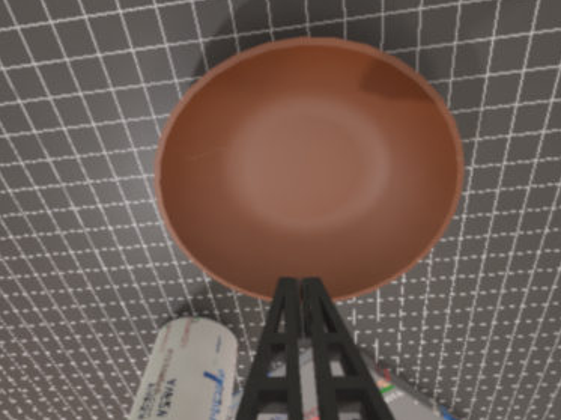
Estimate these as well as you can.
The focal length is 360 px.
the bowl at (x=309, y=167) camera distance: 21.0 centimeters
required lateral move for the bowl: right
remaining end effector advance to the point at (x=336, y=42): 6.0 centimeters
